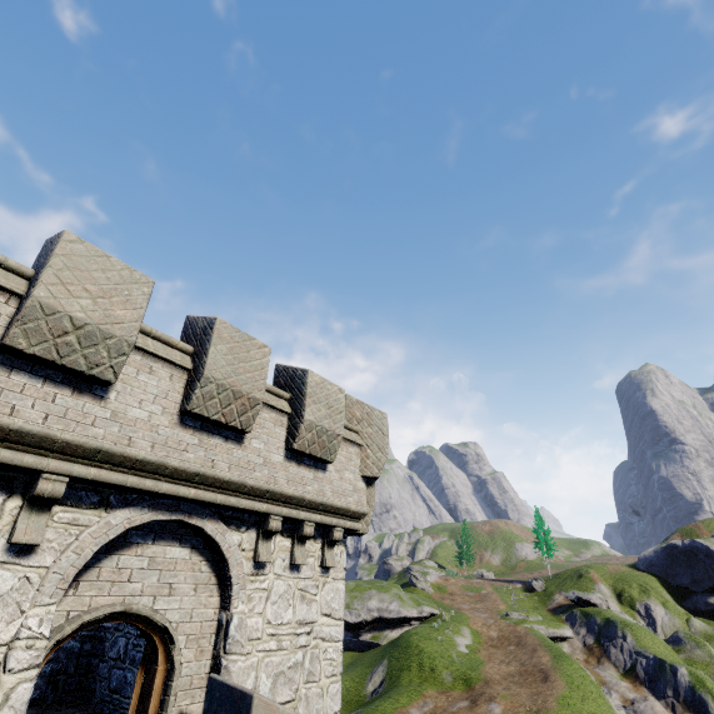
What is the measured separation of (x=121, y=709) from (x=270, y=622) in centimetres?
616

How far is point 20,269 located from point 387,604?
54.2m

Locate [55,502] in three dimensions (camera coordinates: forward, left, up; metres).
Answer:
(5.15, 4.03, -1.95)

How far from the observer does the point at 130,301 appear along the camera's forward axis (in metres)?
5.95

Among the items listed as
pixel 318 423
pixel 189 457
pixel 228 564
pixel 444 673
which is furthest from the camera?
pixel 444 673

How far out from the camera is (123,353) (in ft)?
18.8

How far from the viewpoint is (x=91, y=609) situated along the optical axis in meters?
5.61

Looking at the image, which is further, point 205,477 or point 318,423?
point 318,423

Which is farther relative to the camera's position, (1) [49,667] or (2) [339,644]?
(1) [49,667]

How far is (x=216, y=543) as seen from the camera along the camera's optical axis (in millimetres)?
7049

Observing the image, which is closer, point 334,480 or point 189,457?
point 189,457

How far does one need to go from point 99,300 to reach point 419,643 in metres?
45.6

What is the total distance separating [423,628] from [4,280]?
49.4 m

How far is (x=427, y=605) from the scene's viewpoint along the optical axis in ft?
164

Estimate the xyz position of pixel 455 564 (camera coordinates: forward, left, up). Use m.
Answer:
(78.04, -19.13, -40.84)

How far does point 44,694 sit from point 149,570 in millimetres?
8293

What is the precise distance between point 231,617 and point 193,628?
640 mm

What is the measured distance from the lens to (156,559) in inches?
256

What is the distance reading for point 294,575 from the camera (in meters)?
8.30

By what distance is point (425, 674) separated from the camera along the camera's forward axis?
35.5m

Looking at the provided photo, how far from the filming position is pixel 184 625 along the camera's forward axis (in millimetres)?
6523

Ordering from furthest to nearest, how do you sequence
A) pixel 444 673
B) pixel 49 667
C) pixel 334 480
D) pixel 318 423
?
pixel 444 673 > pixel 49 667 > pixel 334 480 > pixel 318 423

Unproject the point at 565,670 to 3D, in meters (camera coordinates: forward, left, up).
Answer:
(33.87, -17.58, -26.65)
